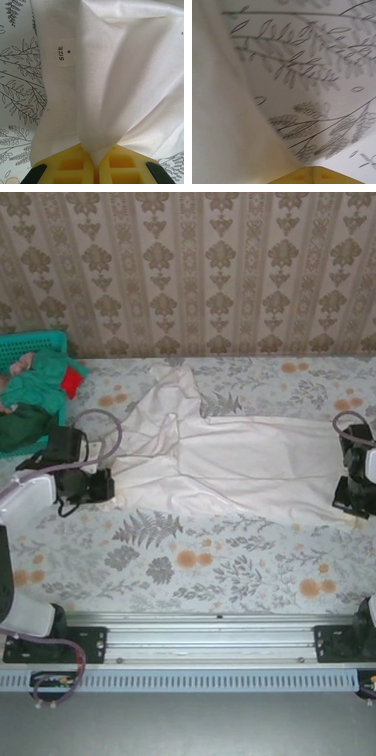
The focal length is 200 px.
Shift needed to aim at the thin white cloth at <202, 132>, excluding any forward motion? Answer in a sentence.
You'd go 4.9 cm left and 2.2 cm up.
